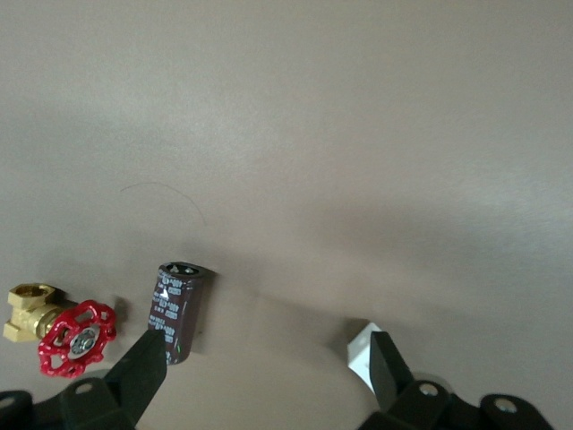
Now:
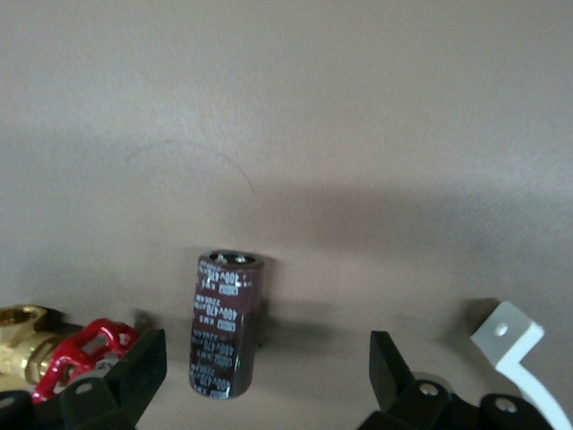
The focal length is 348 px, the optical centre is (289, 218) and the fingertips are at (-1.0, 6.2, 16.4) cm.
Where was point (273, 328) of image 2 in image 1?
[210, 321]
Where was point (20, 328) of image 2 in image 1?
[35, 299]
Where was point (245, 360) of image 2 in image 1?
[184, 340]
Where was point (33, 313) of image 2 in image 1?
[45, 290]
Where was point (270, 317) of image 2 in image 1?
[208, 313]
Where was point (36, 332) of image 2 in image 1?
[46, 304]
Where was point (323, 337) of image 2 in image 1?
[244, 332]
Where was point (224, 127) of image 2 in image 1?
[190, 177]
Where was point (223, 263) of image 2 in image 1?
[174, 272]
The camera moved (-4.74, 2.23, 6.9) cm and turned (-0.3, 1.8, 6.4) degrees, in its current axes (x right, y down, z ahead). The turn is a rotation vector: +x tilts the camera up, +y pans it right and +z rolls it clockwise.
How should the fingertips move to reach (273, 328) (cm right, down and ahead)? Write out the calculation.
In image 1: (210, 321)
Lens distortion: small
With the camera's turn undone = (210, 321) rotated by (0.3, -1.8, -6.4) degrees = (211, 329)
Shift in x = 211 - 273 = -62 px
Pixels from centre = 211 - 289 = -78 px
Depth = (focal length * move right - pixels from centre * move ahead) / shift = (348 * (-4.74) - (-78) * 6.9) / (-62) = (-1649.52 - (-538.2)) / (-62) = -1111.32 / (-62) = 17.9 cm
Right of the camera = (x - centre x) * depth / focal length = (273 - 289) * 17.9 / 348 = -0.8 cm
Down from the camera = (y - centre y) * depth / focal length = (328 - 218) * 17.9 / 348 = 5.7 cm
Offset = (right, down, depth) - fingertips = (-0.8, 5.7, 17.9) - (-1.0, 6.2, 16.4) = (0.2, -0.5, 1.5) cm
Between the fingers? no
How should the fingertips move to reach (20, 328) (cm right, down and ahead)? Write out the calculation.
In image 1: (35, 299)
Lens distortion: small
With the camera's turn undone = (35, 299) rotated by (0.3, -1.8, -6.4) degrees = (29, 328)
Shift in x = 29 - 20 = 9 px, too small to triangulate
Depth: about 16.2 cm
Right of the camera: about -12.7 cm
Down from the camera: about 5.2 cm
Offset = (right, down, depth) - fingertips = (-12.7, 5.2, 16.2) - (-1.0, 6.2, 16.4) = (-11.7, -1.0, -0.2) cm
Between the fingers? no
